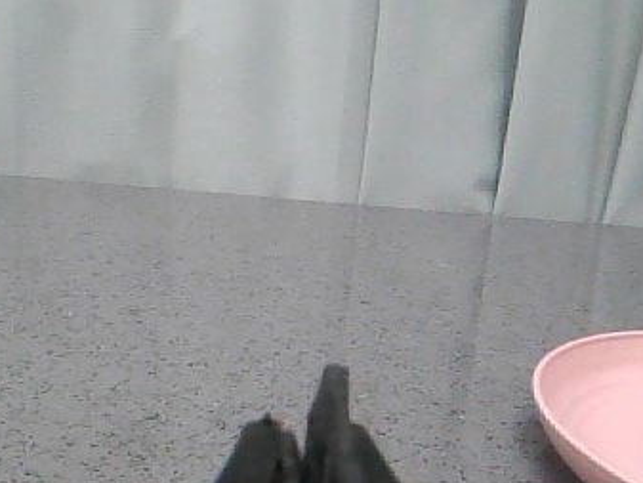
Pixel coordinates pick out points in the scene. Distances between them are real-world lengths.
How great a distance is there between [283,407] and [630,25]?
19.98 inches

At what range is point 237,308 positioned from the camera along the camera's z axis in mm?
513

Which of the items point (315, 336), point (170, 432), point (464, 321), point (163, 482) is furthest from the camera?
point (464, 321)

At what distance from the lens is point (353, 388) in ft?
1.382

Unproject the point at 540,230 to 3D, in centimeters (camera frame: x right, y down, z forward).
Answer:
(17.8, -0.9, 76.0)

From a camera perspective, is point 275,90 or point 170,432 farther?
point 275,90

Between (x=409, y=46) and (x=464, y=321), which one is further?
(x=409, y=46)

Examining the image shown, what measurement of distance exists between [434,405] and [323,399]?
29.4cm

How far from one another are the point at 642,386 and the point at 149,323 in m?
0.241

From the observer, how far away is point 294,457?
11.6cm

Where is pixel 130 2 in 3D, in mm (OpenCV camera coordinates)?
(-148, -184, 732)

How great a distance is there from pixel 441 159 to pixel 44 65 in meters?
0.327

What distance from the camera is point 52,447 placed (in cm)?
34.6

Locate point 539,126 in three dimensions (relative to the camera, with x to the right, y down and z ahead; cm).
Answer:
(17.7, -9.3, 77.0)

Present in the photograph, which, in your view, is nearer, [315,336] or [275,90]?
[315,336]

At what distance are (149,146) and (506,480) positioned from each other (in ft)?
1.629

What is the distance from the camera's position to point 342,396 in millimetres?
127

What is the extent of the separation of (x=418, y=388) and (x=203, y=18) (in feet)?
1.365

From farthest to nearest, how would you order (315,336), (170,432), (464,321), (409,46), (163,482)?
1. (409,46)
2. (464,321)
3. (315,336)
4. (170,432)
5. (163,482)

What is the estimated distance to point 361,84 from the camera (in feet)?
2.481

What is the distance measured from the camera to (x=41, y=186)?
749mm

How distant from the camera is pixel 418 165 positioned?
77.8 cm

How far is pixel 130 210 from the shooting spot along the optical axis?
2.301 ft
